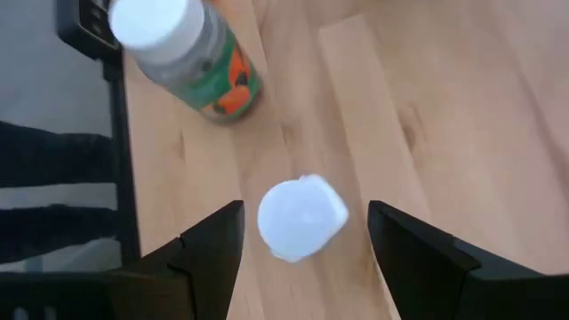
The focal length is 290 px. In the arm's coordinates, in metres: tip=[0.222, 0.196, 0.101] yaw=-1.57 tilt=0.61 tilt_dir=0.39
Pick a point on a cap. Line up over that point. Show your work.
Cap: at (301, 218)
Where the gripper would land: (323, 212)
Error right in the image ≈ -0.011 m
Error up in the image ≈ -0.003 m
Image right, in the arm's axes = (cos(yaw), sin(yaw)) = (cos(-1.57), sin(-1.57)) = (0.001, -1.000)
Image up, in the arm's axes = (-sin(yaw), cos(yaw)) = (1.000, 0.001)
Move = error right * image right + error up * image up = -0.011 * (0.001, -1.000) + (-0.003) * (1.000, 0.001) = (-0.003, 0.011) m
Target = tip + move = (0.222, 0.196) + (-0.003, 0.011) = (0.219, 0.207) m
Length of the move = sqrt((-0.003)^2 + 0.011^2) = 0.011 m
Lined up already (within 0.02 m)? 0.011 < 0.02, so yes
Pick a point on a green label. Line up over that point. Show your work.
Green label: at (213, 78)
Where the gripper would land: (323, 212)
Error right in the image ≈ -0.071 m
Error up in the image ≈ 0.087 m
Image right, in the arm's axes = (cos(yaw), sin(yaw)) = (cos(-1.57), sin(-1.57)) = (0.001, -1.000)
Image up, in the arm's axes = (-sin(yaw), cos(yaw)) = (1.000, 0.001)
Move = error right * image right + error up * image up = -0.071 * (0.001, -1.000) + 0.087 * (1.000, 0.001) = (0.087, 0.071) m
Target = tip + move = (0.222, 0.196) + (0.087, 0.071) = (0.309, 0.267) m
Length of the move = sqrt(0.087^2 + 0.071^2) = 0.112 m
Lined up already (within 0.02 m)? 0.112 >= 0.02, so no
